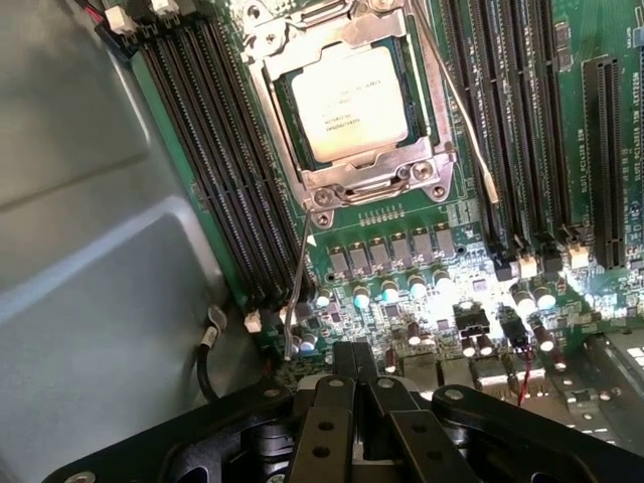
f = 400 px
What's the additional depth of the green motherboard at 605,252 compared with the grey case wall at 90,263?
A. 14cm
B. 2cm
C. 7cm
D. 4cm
D.
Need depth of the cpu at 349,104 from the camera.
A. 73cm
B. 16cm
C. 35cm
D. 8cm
B.
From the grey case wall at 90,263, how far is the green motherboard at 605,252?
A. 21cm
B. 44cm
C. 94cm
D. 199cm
A.
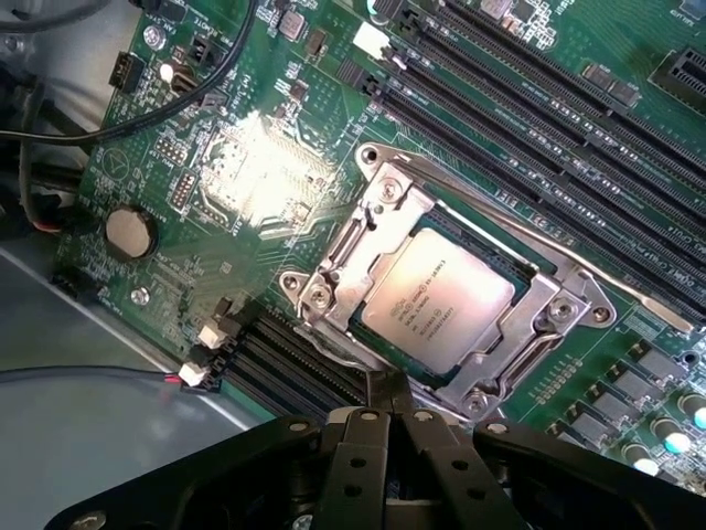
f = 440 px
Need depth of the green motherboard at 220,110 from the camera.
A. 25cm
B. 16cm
B.
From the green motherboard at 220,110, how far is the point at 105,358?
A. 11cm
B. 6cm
A.
